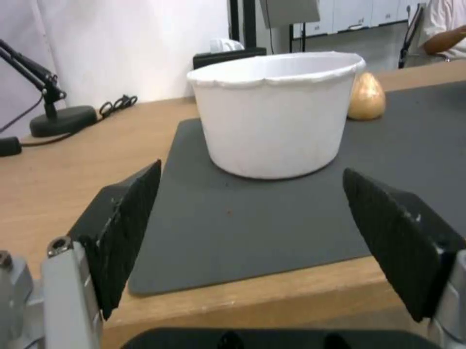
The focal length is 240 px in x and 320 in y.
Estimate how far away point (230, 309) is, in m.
0.173
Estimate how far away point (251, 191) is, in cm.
28.7
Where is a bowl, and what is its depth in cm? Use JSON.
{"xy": [276, 116], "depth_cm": 25.6}
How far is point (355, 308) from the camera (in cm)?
17.8
